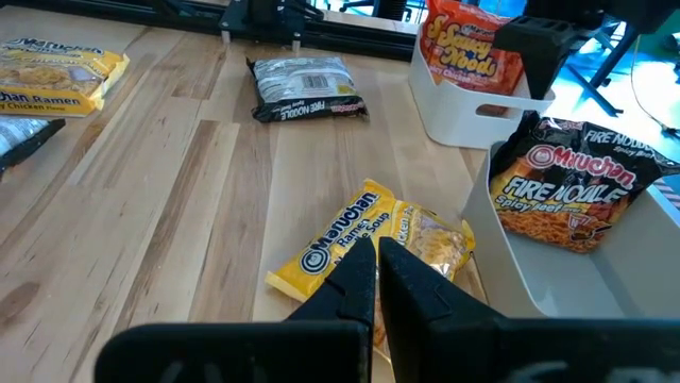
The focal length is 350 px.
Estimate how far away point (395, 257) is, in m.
0.088
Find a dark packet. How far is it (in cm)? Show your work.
Position in the image: (574, 192)
Edge pixels: (492, 156), (629, 204)
Size in pixels = sqrt((629 - 492)^2 + (204 - 156)^2) = 145 px
Actual size: about 12.8 cm
Depth = focal length * actual size / size in pixels = 350 * 12.8 / 145 = 30.9 cm
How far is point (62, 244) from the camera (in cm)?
26.1
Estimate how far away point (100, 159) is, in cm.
32.6
